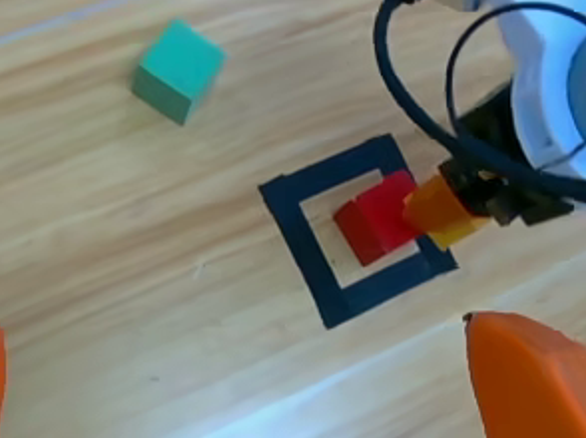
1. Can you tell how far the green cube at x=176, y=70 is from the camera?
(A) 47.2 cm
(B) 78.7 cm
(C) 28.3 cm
A
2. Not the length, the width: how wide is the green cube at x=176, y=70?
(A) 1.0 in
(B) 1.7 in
B
